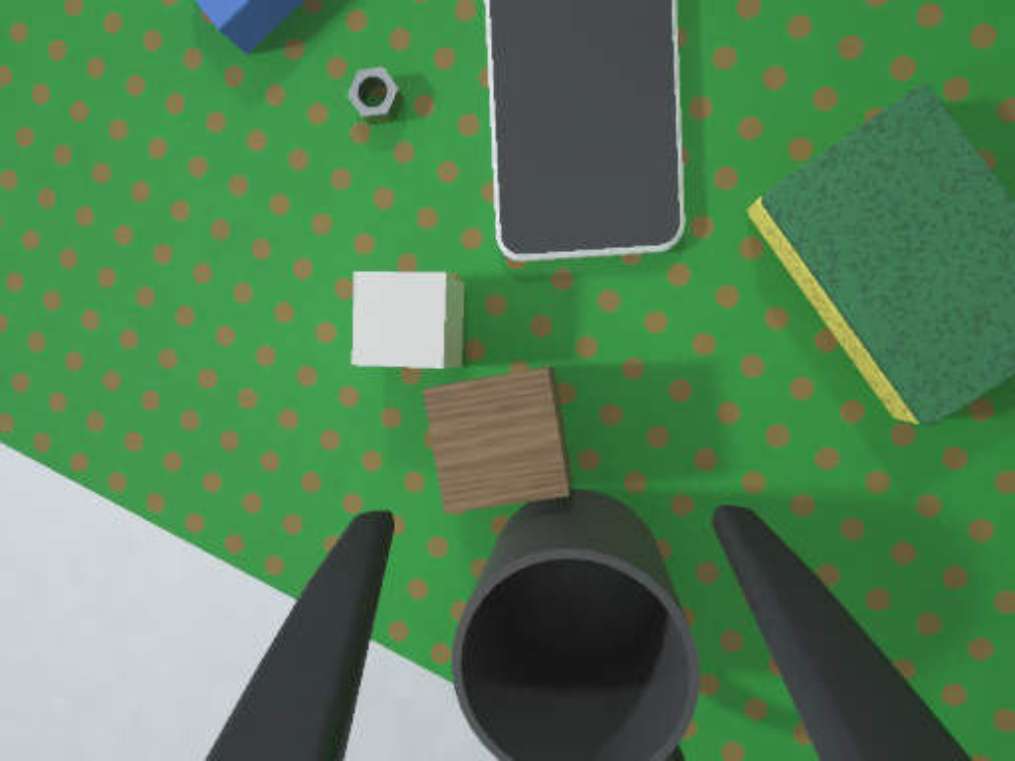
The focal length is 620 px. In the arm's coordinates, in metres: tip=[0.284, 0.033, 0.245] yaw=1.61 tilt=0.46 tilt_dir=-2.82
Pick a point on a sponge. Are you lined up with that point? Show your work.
Sponge: pixel (904, 256)
Spot straight below the gripper: (570, 429)
Gap right in the picture ~ 0.121 m
Gap up in the picture ~ 0.066 m
Picture right, in the arm's axes = (cos(yaw), sin(yaw)) = (cos(1.61), sin(1.61)) = (-0.039, 0.999)
Picture up, in the arm's axes = (-sin(yaw), cos(yaw)) = (-0.999, -0.039)
Move = gap right * picture right + gap up * picture up = 0.121 * (-0.039, 0.999) + 0.066 * (-0.999, -0.039) = (-0.071, 0.118) m
New position = tip + move = (0.284, 0.033) + (-0.071, 0.118) = (0.213, 0.151) m
Length of the move = sqrt((-0.071)**2 + 0.118**2) = 0.138 m
Lined up (within 0.02 m)? 0.138 >= 0.02, so no
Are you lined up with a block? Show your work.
Block: pixel (498, 440)
Spot straight below the gripper: (570, 429)
Gap right in the picture ~ -0.025 m
Gap up in the picture ~ 0.001 m
Picture right, in the arm's axes = (cos(yaw), sin(yaw)) = (cos(1.61), sin(1.61)) = (-0.039, 0.999)
Picture up, in the arm's axes = (-sin(yaw), cos(yaw)) = (-0.999, -0.039)
Move = gap right * picture right + gap up * picture up = -0.025 * (-0.039, 0.999) + 0.001 * (-0.999, -0.039) = (0.000, -0.025) m
New position = tip + move = (0.284, 0.033) + (0.000, -0.025) = (0.284, 0.008) m
Length of the move = sqrt(0.000**2 + (-0.025)**2) = 0.025 m
Lined up (within 0.02 m)? 0.025 >= 0.02, so no
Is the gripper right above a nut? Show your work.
Nut: pixel (367, 86)
Spot straight below the gripper: (570, 429)
Gap right in the picture ~ -0.086 m
Gap up in the picture ~ 0.148 m
Picture right, in the arm's axes = (cos(yaw), sin(yaw)) = (cos(1.61), sin(1.61)) = (-0.039, 0.999)
Picture up, in the arm's axes = (-sin(yaw), cos(yaw)) = (-0.999, -0.039)
Move = gap right * picture right + gap up * picture up = -0.086 * (-0.039, 0.999) + 0.148 * (-0.999, -0.039) = (-0.144, -0.092) m
New position = tip + move = (0.284, 0.033) + (-0.144, -0.092) = (0.140, -0.059) m
Length of the move = sqrt((-0.144)**2 + (-0.092)**2) = 0.171 m
Lined up (within 0.02 m)? 0.171 >= 0.02, so no
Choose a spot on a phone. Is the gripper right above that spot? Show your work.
Phone: pixel (585, 127)
Spot straight below the gripper: (570, 429)
Gap right in the picture ~ 0.007 m
Gap up in the picture ~ 0.124 m
Picture right, in the arm's axes = (cos(yaw), sin(yaw)) = (cos(1.61), sin(1.61)) = (-0.039, 0.999)
Picture up, in the arm's axes = (-sin(yaw), cos(yaw)) = (-0.999, -0.039)
Move = gap right * picture right + gap up * picture up = 0.007 * (-0.039, 0.999) + 0.124 * (-0.999, -0.039) = (-0.124, 0.002) m
New position = tip + move = (0.284, 0.033) + (-0.124, 0.002) = (0.160, 0.035) m
Length of the move = sqrt((-0.124)**2 + 0.002**2) = 0.124 m
Lined up (within 0.02 m)? 0.124 >= 0.02, so no
